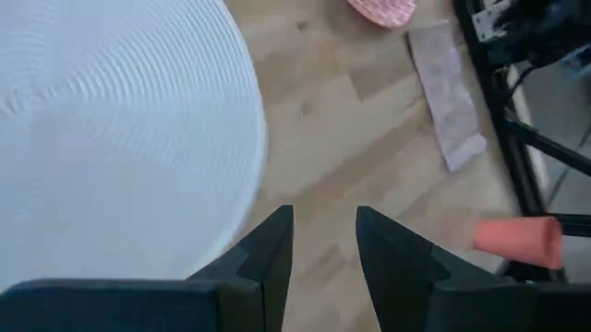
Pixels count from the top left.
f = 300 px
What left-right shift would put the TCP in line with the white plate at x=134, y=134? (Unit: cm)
left 14.8 cm
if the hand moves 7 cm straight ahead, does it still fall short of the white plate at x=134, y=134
yes
